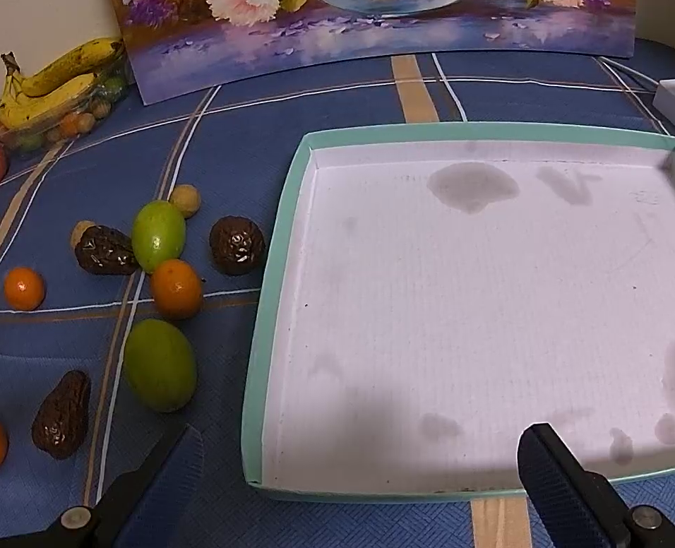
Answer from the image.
Which one is farther, camera-wise: the green fruit at (160,366) or point (276,27)? Use a full sentence.
Of the two, the green fruit at (160,366) and point (276,27), the farther is point (276,27).
Kindly provide the distance between the green fruit at (160,366) and point (353,537). Measure in centimetres. Use a full sentence.
distance from the green fruit at (160,366) to point (353,537) is roughly 12.1 cm
Measure how far point (309,152) and point (345,58) are from each other. Measure in centimetres. Use a full sentence.
A straight line from point (309,152) to point (345,58) would be 19.4 cm long.
Check if point (309,152) is closer to camera than point (345,58). Write 1 for yes and 0 for no.
1
Find the distance between point (45,125) and the camera. Measure in centimetres. Use a full sentence.
From the lens, point (45,125) is about 43.5 cm away.
